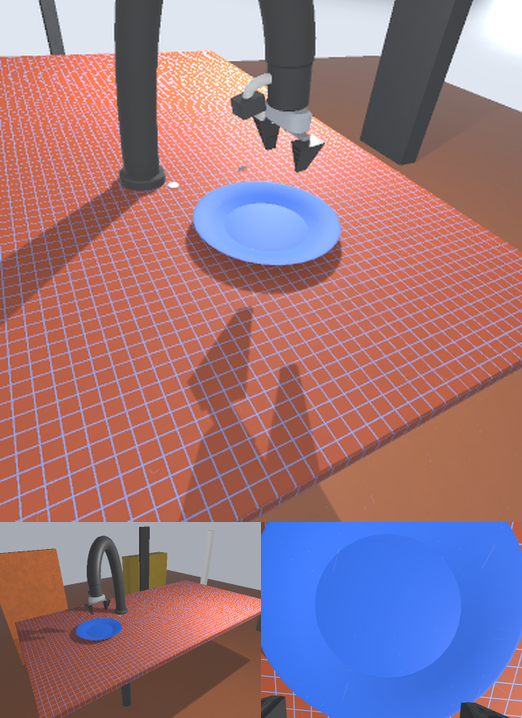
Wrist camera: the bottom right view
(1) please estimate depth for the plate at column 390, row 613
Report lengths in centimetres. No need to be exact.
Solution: About 21cm
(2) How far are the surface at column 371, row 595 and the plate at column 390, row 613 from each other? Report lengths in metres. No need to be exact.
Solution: About 0.03m
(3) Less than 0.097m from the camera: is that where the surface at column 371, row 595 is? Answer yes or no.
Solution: No
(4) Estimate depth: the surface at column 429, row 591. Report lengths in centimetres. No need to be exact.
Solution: About 20cm
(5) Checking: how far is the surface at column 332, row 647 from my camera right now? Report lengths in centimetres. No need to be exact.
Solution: About 22cm
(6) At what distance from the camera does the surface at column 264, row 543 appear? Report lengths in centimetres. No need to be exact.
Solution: About 18cm
